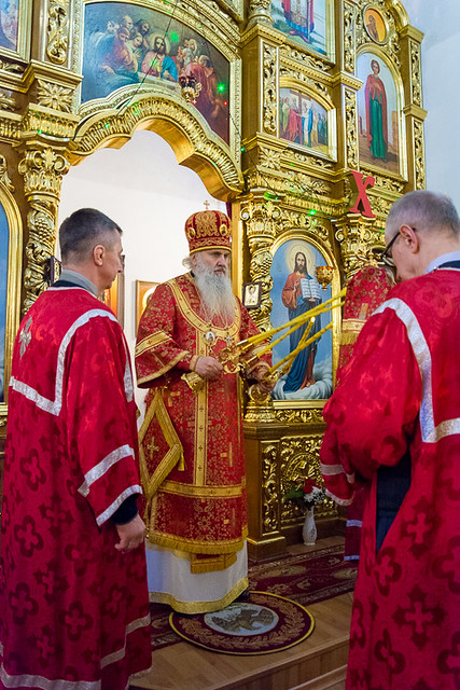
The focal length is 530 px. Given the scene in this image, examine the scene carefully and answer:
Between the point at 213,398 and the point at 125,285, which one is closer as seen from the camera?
the point at 213,398

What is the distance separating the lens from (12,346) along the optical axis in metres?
3.54

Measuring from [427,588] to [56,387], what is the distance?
4.36ft

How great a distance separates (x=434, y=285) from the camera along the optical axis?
1.49 meters

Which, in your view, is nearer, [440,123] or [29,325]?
[29,325]

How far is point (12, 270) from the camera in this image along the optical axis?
3.56 metres

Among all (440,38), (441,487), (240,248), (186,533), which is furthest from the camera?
(440,38)

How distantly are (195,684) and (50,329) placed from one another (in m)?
1.76

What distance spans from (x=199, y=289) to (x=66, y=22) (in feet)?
7.05

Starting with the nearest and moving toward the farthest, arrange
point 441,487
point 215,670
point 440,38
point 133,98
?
point 441,487 → point 215,670 → point 133,98 → point 440,38

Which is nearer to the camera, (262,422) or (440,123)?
(262,422)

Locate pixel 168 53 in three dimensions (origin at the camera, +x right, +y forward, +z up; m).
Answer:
(-0.51, 4.38, 2.40)

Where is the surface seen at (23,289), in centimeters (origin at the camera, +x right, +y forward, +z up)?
(-140, 360, 38)

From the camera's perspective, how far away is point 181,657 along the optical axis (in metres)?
2.68

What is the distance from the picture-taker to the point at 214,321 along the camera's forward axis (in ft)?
11.6

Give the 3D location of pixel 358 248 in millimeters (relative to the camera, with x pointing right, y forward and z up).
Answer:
(1297, 5375, 976)

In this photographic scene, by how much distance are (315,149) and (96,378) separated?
4265 millimetres

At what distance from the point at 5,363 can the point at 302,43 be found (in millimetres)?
4216

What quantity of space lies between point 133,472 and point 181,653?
56.2 inches

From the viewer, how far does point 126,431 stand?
1897mm

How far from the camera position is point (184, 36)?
4492mm

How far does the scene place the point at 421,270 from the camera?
1643 mm

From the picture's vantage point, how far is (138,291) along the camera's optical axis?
6.94 meters
